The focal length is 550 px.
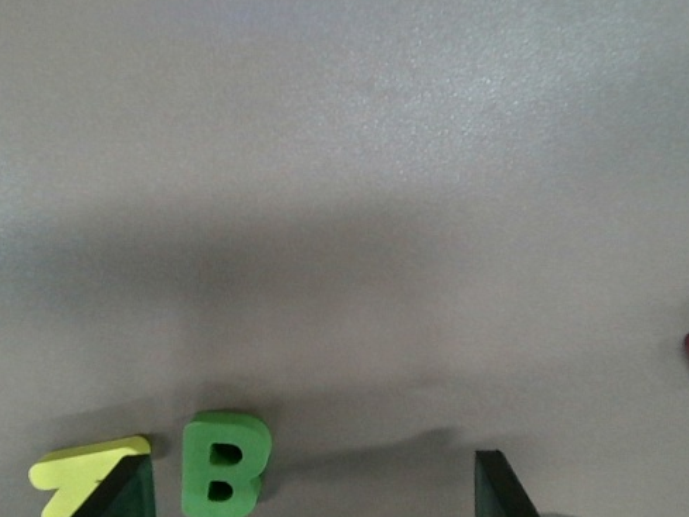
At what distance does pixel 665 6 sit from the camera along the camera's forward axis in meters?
0.145

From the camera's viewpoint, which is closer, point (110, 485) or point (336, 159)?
point (110, 485)

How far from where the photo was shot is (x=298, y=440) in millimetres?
166

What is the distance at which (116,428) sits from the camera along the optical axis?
6.51 inches

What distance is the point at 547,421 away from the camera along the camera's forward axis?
16.5 centimetres

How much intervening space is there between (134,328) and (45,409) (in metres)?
0.038

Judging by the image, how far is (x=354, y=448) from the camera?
167 millimetres

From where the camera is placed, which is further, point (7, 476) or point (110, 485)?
point (7, 476)

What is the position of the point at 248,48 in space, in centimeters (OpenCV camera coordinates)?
(-2.6, -5.7, 14.7)

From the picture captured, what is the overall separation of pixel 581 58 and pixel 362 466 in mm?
135

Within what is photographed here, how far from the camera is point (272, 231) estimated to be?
0.155 metres

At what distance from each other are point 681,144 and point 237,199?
0.126 m

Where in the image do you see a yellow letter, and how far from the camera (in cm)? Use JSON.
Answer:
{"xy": [82, 476], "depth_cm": 16.1}

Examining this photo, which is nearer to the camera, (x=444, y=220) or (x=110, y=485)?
(x=110, y=485)

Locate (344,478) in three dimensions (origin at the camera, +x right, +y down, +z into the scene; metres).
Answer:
(0.000, 0.068, 0.168)

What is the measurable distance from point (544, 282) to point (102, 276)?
0.128 m

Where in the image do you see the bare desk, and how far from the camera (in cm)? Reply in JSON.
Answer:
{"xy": [362, 107], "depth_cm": 15.0}

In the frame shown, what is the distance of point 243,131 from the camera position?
15.1 centimetres

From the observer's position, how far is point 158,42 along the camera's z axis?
0.482ft
